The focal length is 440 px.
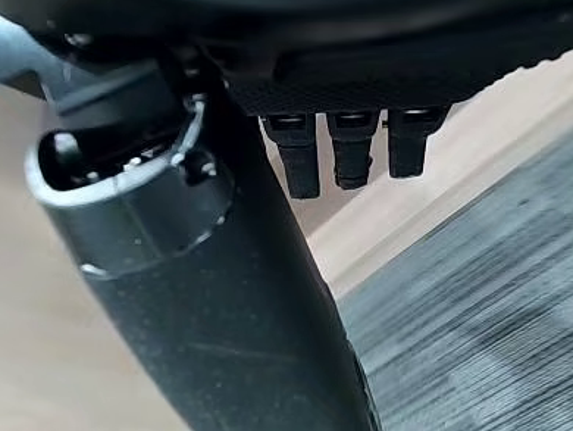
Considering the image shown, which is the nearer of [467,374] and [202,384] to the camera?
[202,384]

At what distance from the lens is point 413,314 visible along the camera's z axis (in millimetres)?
680

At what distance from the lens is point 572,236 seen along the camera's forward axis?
57.3 centimetres

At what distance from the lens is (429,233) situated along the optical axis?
706 millimetres

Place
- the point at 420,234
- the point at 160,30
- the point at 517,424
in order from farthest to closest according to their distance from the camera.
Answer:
the point at 420,234
the point at 517,424
the point at 160,30

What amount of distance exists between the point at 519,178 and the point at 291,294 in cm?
67.0

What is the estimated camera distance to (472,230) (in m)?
0.66

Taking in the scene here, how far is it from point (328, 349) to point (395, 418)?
25.70 inches

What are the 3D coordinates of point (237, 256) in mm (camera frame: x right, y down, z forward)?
(-7, 6, 65)

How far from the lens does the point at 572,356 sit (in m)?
0.53

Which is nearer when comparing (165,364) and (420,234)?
(165,364)

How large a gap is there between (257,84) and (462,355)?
25.24 inches

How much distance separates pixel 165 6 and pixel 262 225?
1.27 inches

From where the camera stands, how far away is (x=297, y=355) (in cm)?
7.3

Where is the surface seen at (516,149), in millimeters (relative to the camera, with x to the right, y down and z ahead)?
(326, -94, 614)

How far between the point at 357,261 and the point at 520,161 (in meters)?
0.29

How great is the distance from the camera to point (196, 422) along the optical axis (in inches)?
3.04

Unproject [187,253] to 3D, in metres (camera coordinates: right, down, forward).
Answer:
(-0.014, 0.005, 0.062)

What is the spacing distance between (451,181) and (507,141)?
9.2cm

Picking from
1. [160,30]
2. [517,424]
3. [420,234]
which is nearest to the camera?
[160,30]

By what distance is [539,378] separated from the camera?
0.54m

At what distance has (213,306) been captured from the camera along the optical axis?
0.07 meters

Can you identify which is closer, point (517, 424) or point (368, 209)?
point (517, 424)
